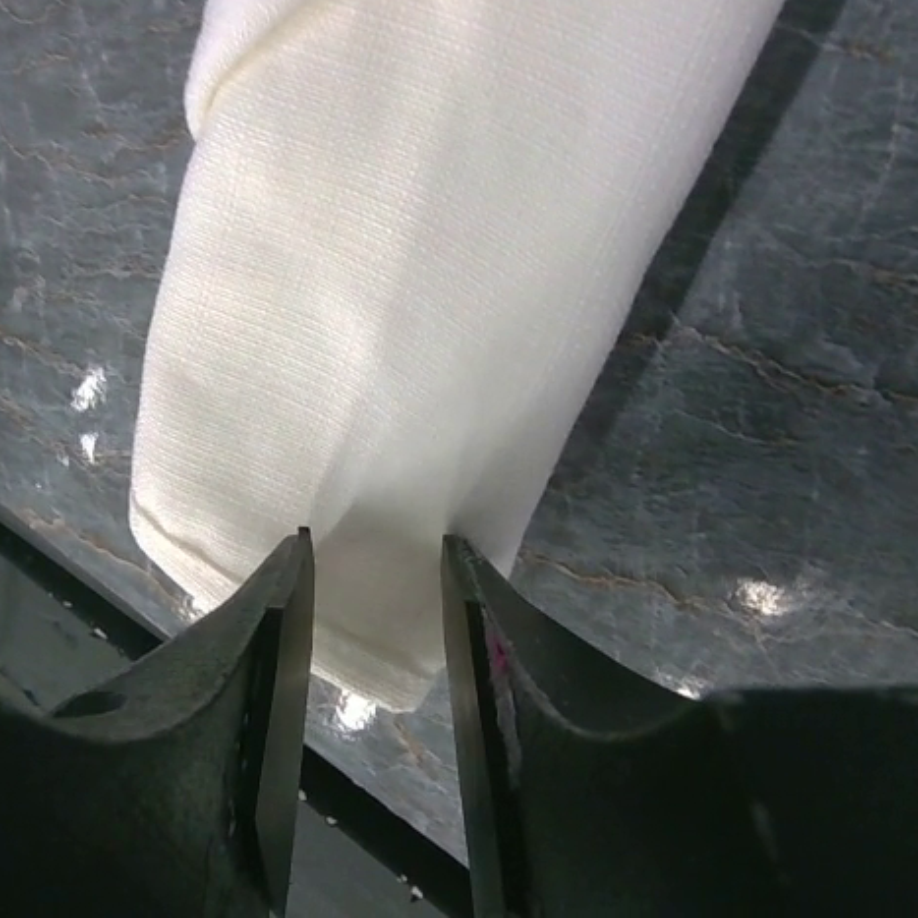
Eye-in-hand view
Prompt: Compute the distance between the fingertips and the cloth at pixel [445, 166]. Report lengths in cm. Digits only.
Response: 7.2

